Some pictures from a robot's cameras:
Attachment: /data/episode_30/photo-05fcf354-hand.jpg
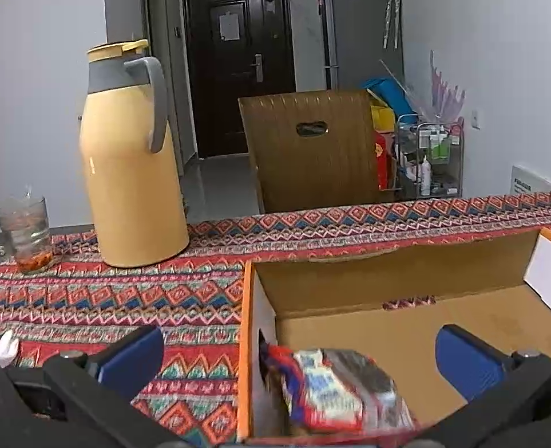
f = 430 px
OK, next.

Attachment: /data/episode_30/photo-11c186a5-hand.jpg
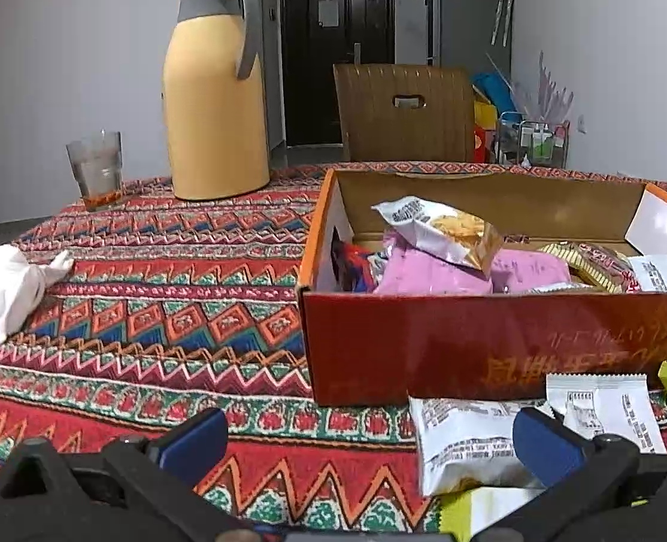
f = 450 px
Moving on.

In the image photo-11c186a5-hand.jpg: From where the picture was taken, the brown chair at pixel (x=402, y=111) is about 115 centimeters away.
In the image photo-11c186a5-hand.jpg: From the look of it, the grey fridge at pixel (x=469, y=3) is 253 centimeters from the camera.
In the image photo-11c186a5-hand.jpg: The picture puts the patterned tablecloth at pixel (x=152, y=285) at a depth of 37 centimeters.
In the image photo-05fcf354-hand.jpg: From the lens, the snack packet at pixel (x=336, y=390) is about 25 centimeters away.
